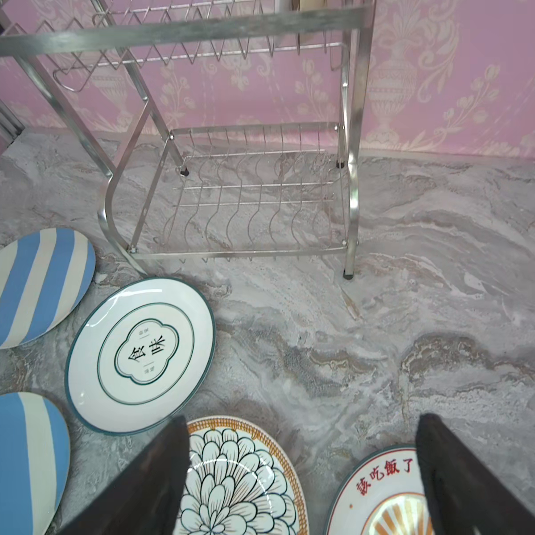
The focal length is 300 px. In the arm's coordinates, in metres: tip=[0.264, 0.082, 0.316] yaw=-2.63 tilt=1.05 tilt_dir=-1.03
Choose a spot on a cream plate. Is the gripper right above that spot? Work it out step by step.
Cream plate: pixel (380, 504)
Going straight down, the gripper lands at: (312, 462)
Offset right in the picture ≈ 0.072 m
Offset up in the picture ≈ -0.037 m
Picture right, in the arm's axes = (cos(yaw), sin(yaw)) = (cos(-2.63), sin(-2.63)) = (-0.872, -0.490)
Picture up, in the arm's axes = (-sin(yaw), cos(yaw)) = (0.490, -0.872)
Move = offset right · picture right + offset up · picture up = 0.072 · (-0.872, -0.490) + (-0.037) · (0.490, -0.872) = (-0.081, -0.003) m
New position = tip + move = (0.264, 0.082) + (-0.081, -0.003) = (0.183, 0.079) m
Distance to move = √((-0.081)² + (-0.003)²) = 0.081 m
Lined up (within 0.02 m)? 0.081 ≥ 0.02, so no
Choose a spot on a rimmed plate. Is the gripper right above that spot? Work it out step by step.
Rimmed plate: pixel (140, 357)
Going straight down, the gripper lands at: (312, 462)
Offset right in the picture ≈ -0.237 m
Offset up in the picture ≈ 0.119 m
Picture right, in the arm's axes = (cos(yaw), sin(yaw)) = (cos(-2.63), sin(-2.63)) = (-0.872, -0.490)
Picture up, in the arm's axes = (-sin(yaw), cos(yaw)) = (0.490, -0.872)
Move = offset right · picture right + offset up · picture up = -0.237 · (-0.872, -0.490) + 0.119 · (0.490, -0.872) = (0.265, 0.012) m
New position = tip + move = (0.264, 0.082) + (0.265, 0.012) = (0.529, 0.094) m
Distance to move = √(0.265² + 0.012²) = 0.265 m
Lined up (within 0.02 m)? 0.265 ≥ 0.02, so no
